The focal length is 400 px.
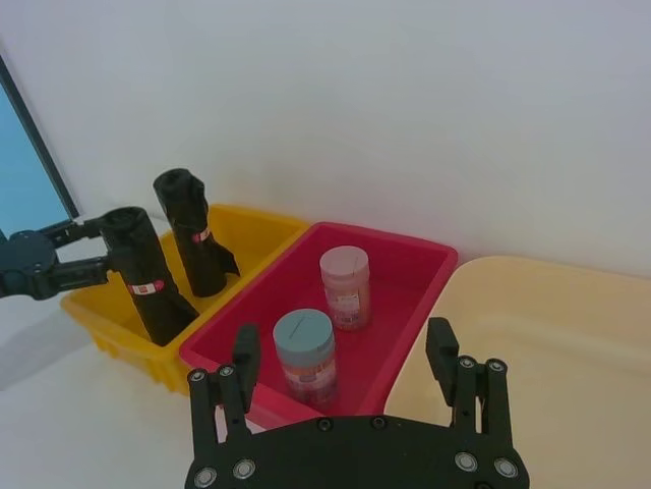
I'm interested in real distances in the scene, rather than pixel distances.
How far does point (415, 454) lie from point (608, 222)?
1.094 ft

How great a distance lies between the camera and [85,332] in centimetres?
47.3

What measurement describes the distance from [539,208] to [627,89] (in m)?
0.115

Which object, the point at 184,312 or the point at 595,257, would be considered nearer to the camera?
the point at 595,257

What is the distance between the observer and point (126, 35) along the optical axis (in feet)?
1.711

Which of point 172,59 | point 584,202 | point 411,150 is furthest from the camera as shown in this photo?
point 172,59

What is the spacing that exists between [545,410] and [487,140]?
0.239 meters

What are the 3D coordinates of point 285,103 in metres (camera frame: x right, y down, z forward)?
(-0.047, -0.160, 0.453)

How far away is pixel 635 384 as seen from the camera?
342 millimetres

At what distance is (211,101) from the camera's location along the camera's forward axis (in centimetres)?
50.9

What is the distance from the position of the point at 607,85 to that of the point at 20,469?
0.575 m

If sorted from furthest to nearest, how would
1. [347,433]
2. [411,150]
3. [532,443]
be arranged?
[411,150] > [532,443] > [347,433]

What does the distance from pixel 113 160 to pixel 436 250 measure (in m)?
0.586

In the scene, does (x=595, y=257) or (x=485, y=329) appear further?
(x=485, y=329)

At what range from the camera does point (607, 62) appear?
0.934 feet

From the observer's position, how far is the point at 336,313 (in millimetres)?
420

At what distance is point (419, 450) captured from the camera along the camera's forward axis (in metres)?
0.103

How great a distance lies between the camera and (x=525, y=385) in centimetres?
35.5

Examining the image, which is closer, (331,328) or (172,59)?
(331,328)

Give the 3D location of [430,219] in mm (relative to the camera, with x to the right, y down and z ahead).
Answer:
(113, -27, 436)

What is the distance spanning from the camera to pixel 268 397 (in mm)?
296

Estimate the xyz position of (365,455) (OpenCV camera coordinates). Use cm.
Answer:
(1.0, 5.4, 10.2)

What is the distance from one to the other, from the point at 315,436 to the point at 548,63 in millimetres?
324
